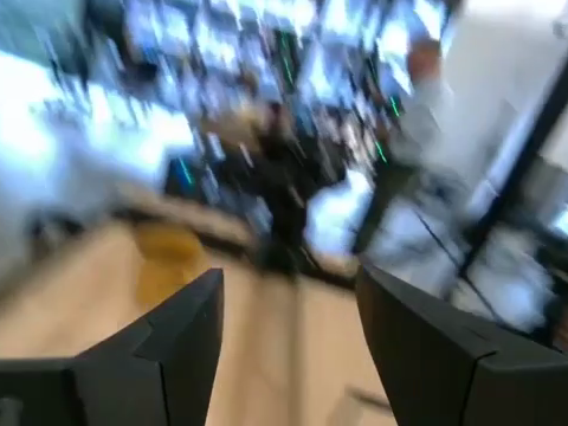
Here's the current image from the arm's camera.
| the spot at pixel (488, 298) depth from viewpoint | 2.32 metres |
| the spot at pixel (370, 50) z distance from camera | 3.24 metres |
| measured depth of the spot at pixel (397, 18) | 3.13 metres |
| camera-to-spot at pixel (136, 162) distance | 3.46 metres |
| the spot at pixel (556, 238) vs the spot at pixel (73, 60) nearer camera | the spot at pixel (556, 238) |
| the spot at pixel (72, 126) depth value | 3.78 metres |
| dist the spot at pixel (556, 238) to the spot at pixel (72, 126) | 4.13 metres |
